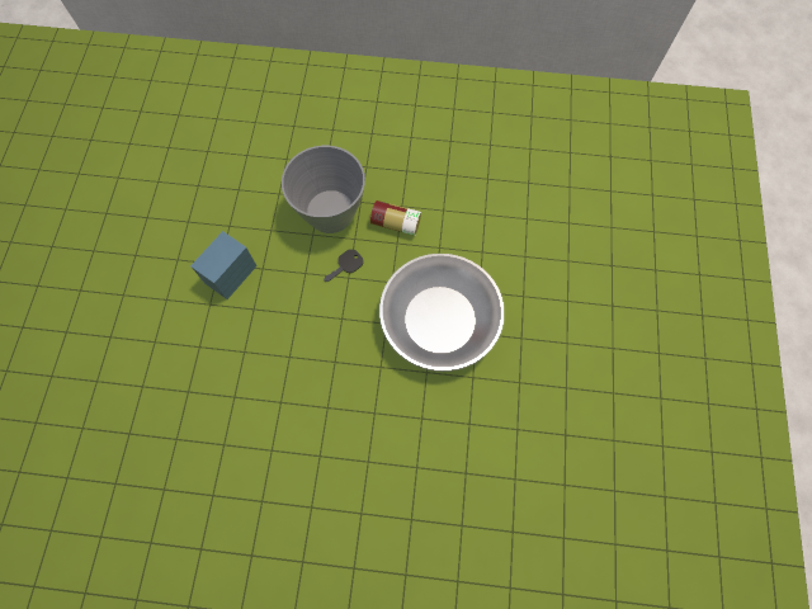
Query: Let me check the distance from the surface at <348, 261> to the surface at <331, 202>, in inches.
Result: 2.9
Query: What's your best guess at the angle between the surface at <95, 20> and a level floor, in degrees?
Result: 90
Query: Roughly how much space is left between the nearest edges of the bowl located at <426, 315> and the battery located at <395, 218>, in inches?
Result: 1.5
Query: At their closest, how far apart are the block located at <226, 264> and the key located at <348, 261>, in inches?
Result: 2.9
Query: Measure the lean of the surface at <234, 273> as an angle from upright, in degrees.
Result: 0
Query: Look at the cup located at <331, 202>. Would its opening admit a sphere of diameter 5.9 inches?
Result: No
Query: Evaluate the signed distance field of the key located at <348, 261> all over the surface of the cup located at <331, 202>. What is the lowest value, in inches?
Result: 0.9
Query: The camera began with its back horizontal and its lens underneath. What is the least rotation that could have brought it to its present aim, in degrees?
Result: 21
